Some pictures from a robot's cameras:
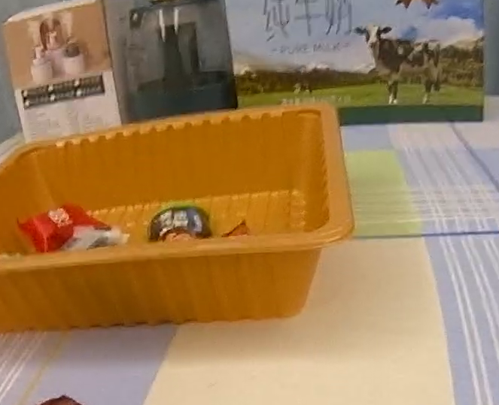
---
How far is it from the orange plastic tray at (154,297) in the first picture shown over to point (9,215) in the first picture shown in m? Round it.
0.19 metres
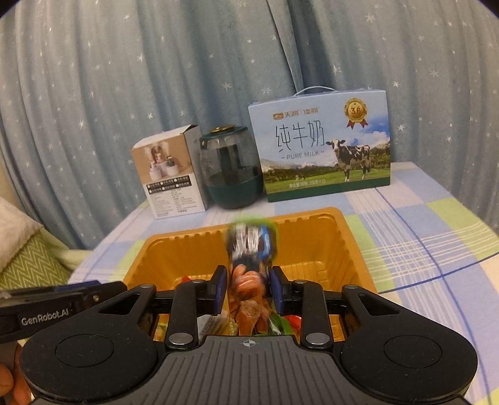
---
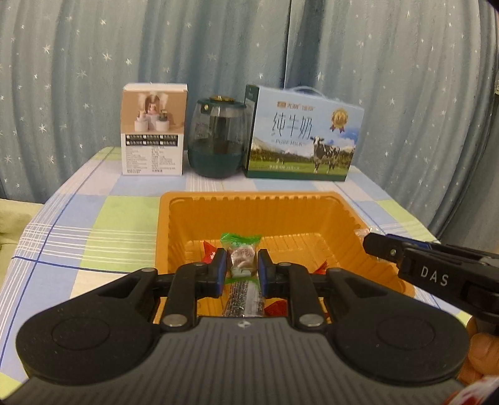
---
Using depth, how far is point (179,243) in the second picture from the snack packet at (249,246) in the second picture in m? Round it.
0.19 metres
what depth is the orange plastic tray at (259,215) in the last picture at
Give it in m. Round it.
0.33 metres
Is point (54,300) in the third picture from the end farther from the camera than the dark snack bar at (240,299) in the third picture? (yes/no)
yes
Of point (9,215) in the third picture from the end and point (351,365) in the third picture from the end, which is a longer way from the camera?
point (9,215) in the third picture from the end
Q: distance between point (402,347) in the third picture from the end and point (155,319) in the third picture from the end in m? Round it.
0.14 metres
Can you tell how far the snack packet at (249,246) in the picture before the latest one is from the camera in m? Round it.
0.15 metres
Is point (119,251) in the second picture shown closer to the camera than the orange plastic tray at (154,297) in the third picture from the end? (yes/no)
no
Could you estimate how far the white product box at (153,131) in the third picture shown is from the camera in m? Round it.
0.43 metres
